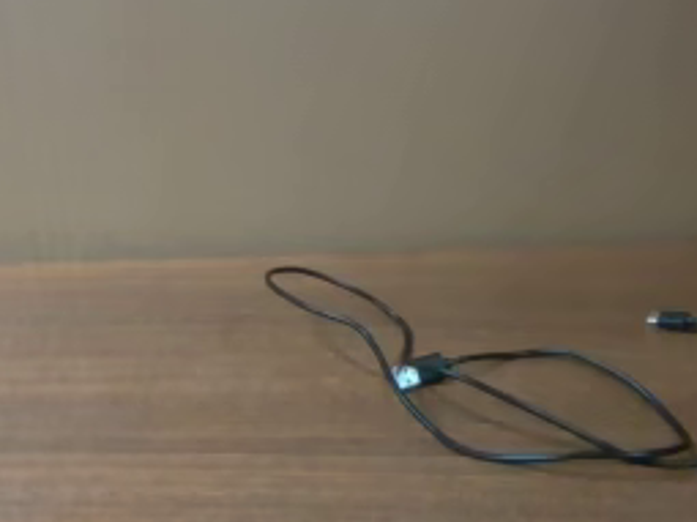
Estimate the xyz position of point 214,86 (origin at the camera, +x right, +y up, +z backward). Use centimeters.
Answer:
(-9.2, 11.9, -60.1)

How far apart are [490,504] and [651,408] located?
0.370 feet

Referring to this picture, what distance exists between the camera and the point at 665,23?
0.592 metres

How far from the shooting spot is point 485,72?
0.602 m

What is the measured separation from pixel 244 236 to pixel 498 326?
211 mm

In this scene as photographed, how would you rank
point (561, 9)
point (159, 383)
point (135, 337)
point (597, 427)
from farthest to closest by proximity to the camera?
point (561, 9) → point (135, 337) → point (159, 383) → point (597, 427)

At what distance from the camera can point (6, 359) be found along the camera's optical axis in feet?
1.658

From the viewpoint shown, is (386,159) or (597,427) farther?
(386,159)

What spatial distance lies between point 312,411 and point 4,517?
157 millimetres

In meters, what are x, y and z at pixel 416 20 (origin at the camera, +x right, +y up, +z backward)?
(0.043, 0.156, -0.587)

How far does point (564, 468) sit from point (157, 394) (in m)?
0.210

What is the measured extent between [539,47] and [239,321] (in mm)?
267

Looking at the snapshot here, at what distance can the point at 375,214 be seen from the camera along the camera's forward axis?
64.3 centimetres

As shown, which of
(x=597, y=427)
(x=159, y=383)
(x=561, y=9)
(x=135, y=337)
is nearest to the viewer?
(x=597, y=427)

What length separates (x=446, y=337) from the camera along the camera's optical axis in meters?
0.518

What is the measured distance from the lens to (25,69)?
0.592 m

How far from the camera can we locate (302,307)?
555mm

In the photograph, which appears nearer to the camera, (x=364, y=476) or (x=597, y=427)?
(x=364, y=476)

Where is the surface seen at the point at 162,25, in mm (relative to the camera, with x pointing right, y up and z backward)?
(-124, 156, -583)

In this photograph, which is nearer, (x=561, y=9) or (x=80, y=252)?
(x=561, y=9)

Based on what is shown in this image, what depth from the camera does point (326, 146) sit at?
621 millimetres

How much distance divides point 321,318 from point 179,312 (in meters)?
0.091

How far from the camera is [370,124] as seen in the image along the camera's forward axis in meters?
0.616
